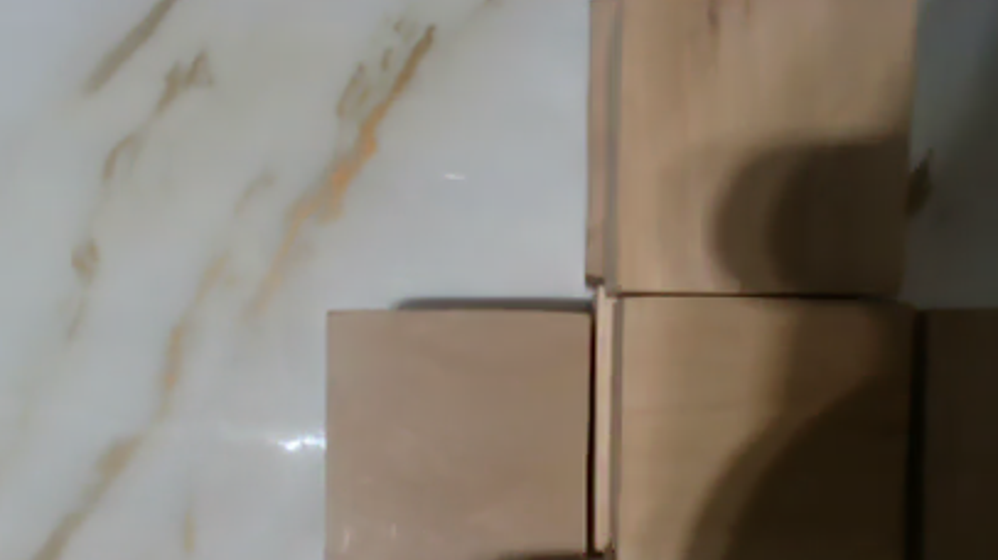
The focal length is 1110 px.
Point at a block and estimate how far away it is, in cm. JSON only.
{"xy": [765, 106], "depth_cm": 18.7}
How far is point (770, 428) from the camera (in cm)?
19.5
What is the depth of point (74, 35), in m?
0.292
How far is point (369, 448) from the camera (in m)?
0.239
